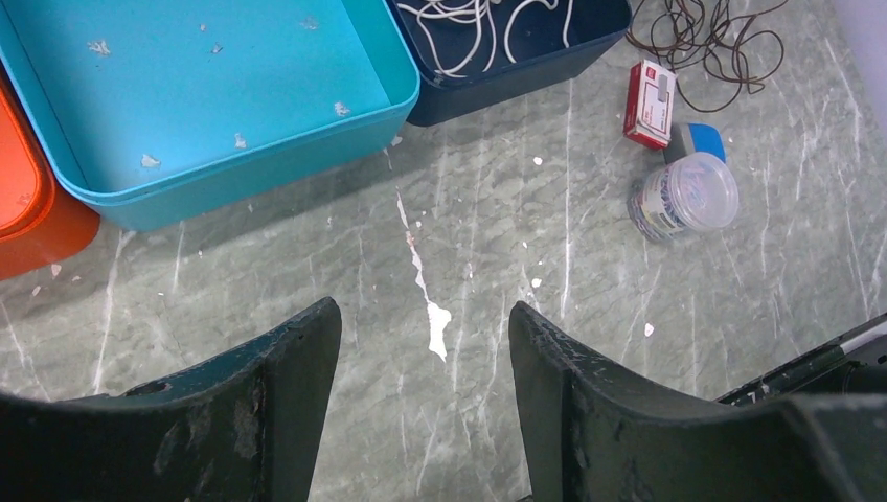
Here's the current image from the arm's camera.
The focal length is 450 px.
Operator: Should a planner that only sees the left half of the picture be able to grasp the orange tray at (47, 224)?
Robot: yes
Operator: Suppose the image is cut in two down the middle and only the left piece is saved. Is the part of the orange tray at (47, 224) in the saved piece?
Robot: yes
